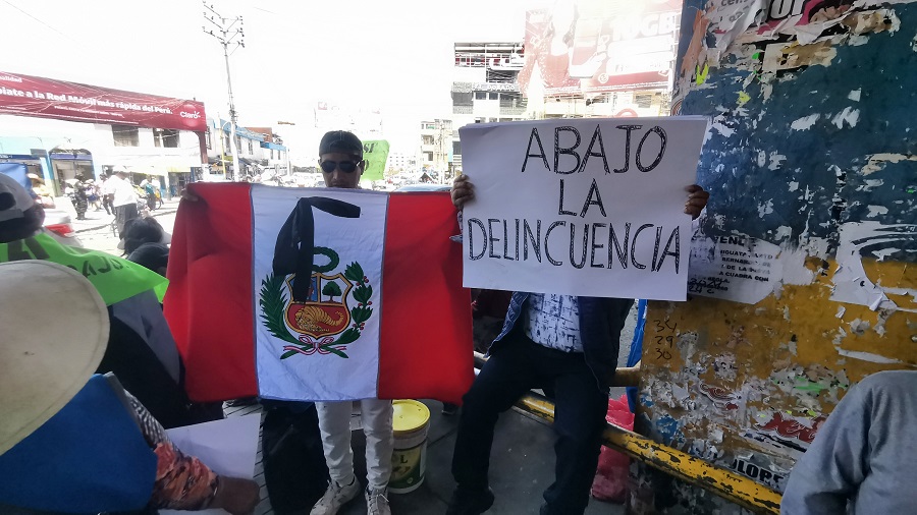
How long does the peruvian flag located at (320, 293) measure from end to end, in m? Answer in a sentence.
It comes to about 1.13 metres.
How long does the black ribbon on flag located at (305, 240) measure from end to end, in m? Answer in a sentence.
It comes to about 0.40 metres.
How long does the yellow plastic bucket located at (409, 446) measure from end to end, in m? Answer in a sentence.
It comes to about 0.39 metres.
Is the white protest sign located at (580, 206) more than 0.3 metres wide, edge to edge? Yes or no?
yes
